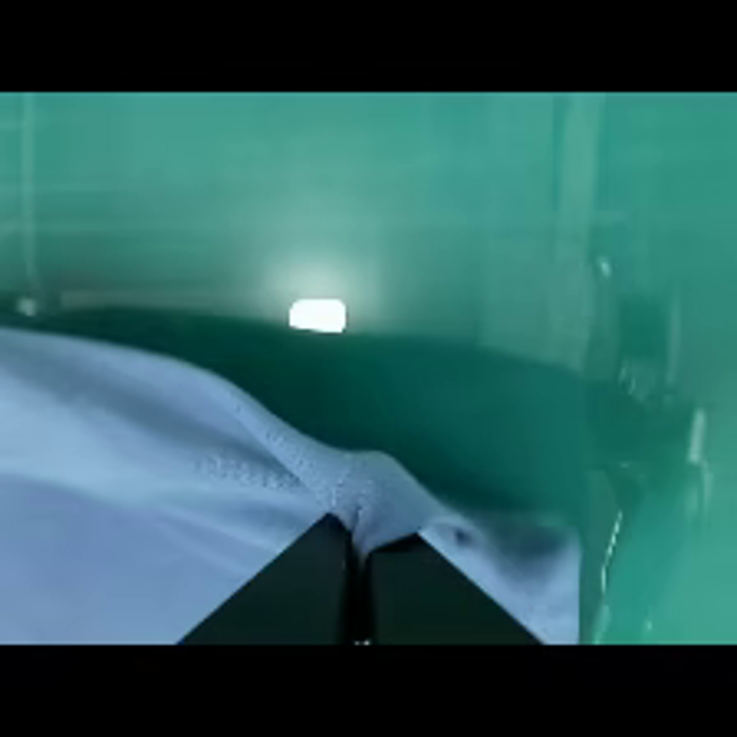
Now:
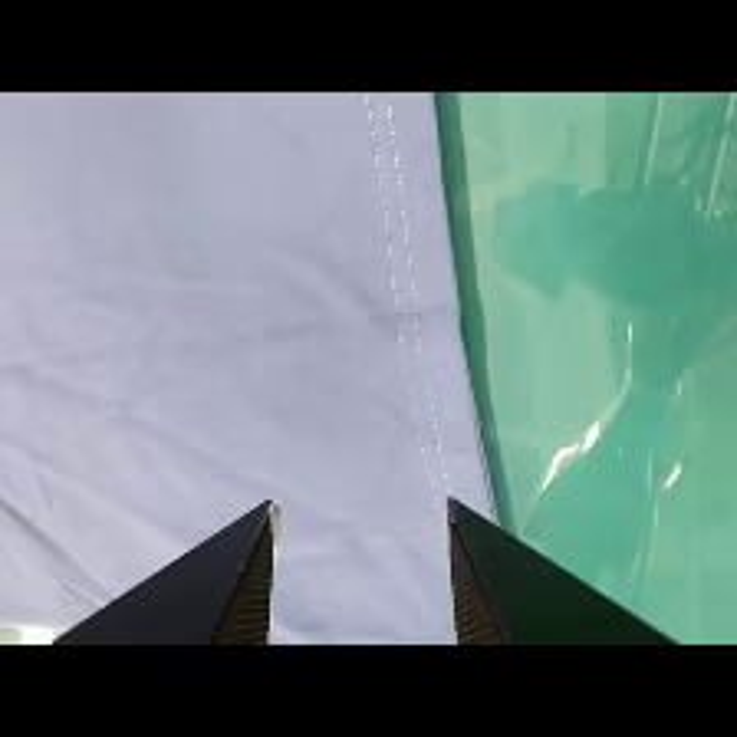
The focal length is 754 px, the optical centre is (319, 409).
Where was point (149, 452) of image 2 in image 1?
out of view
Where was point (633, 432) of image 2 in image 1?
out of view
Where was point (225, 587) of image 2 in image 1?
on the gripper
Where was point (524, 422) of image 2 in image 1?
out of view
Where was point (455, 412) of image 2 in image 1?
out of view
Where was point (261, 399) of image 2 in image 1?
out of view
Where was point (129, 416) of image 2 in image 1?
out of view
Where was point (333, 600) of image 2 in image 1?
out of view
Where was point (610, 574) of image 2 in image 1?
out of view
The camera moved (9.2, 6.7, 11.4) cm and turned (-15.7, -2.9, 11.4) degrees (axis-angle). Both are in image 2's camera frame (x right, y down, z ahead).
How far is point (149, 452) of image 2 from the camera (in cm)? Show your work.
In image 1: out of view, so can't triangulate
Depth ≈ 33.8 cm
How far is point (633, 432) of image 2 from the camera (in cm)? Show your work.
In image 1: out of view, so can't triangulate
Depth ≈ 26.0 cm
